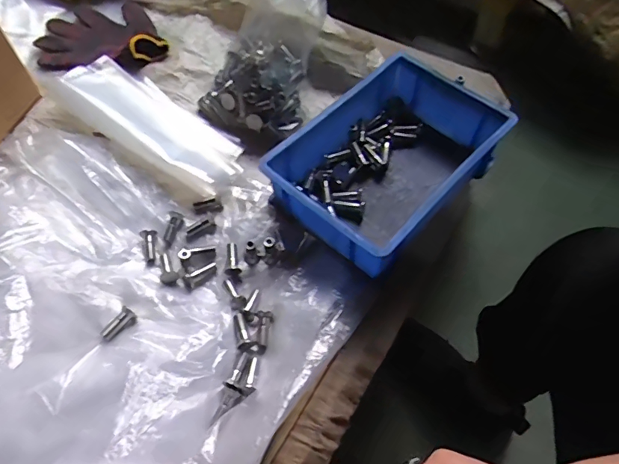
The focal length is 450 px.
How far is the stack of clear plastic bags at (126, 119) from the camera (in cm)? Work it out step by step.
Opposite edges: (39, 71), (216, 196)
Real span ≈ 26.2 cm
Apparent span = √((216 - 39)² + (196 - 71)²) = 217 px
Depth = focal length × real span / apparent span = 450 × 26.2 / 217 = 54.3 cm
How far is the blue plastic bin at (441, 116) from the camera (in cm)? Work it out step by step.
Opposite edges: (312, 234), (463, 86)
Real span ≈ 23.8 cm
Apparent span = √((463 - 312)² + (234 - 86)²) = 211 px
Depth = focal length × real span / apparent span = 450 × 23.8 / 211 = 50.8 cm
